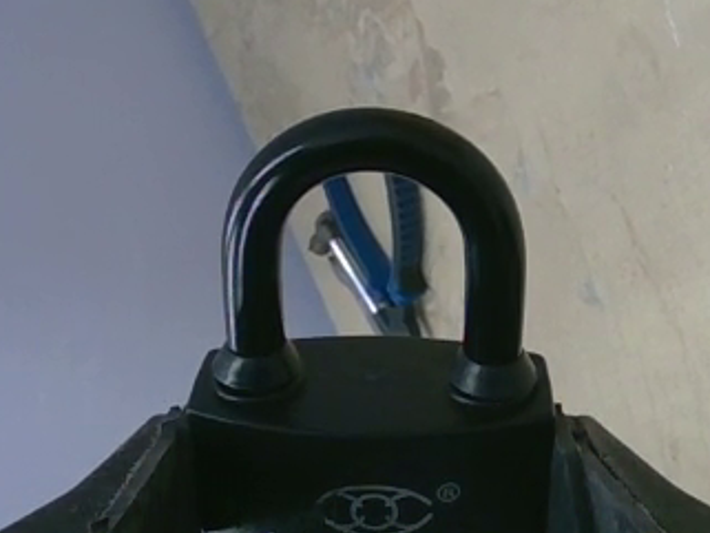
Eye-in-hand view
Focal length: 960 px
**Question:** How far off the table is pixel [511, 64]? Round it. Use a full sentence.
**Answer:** Pixel [511, 64] is 0 centimeters above the table.

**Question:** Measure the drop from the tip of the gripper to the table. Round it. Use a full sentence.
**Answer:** The tool tip's height over the table is 24 centimeters.

